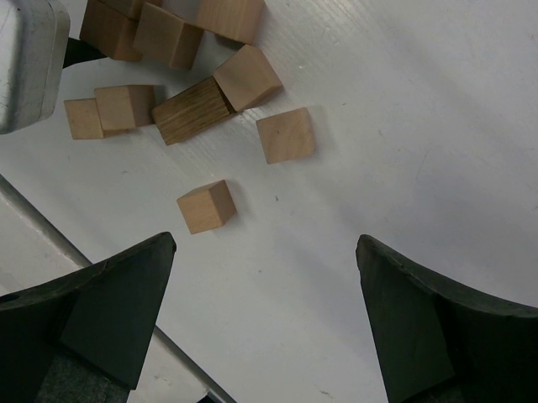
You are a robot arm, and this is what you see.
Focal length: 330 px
**Question:** Forward gap along the tool axis between gripper tips and the lone cube (inches)?
**Answer:** 2.8 inches.

**Question:** Find the left/right offset of the lone cube relative to the tips of the gripper. Report lengths in inches.
**Answer:** 1.8 inches to the left.

